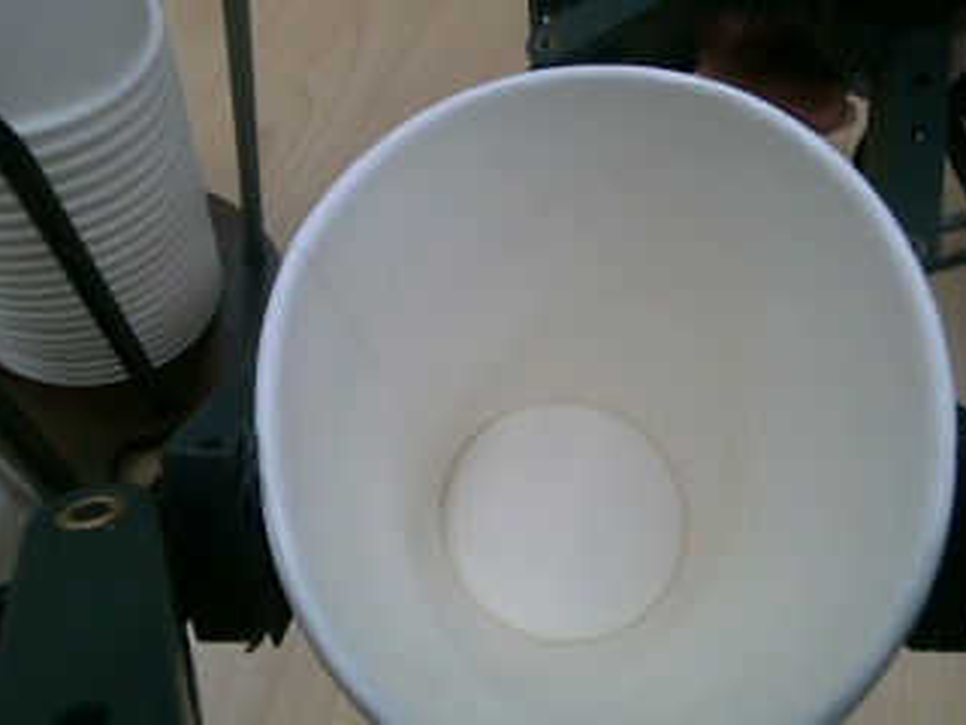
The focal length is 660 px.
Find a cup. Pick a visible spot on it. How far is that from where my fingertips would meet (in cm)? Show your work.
Where the fingertips would meet: at (548, 400), depth ≈ 11.2 cm
Cup: at (605, 409), depth ≈ 11.1 cm
Ahead = object depth - fingertip depth = 11.1 - 11.2 = -0.1 cm
Right of the fingertips ≈ 1.0 cm
Down from the fingertips ≈ 0.1 cm
Distance = √(ahead² + right² + down²) = √((-0.1)² + 1.0² + 0.1²) = 1.0 cm
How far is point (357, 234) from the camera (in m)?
0.073
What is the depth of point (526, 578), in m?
0.108
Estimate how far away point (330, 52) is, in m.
0.327
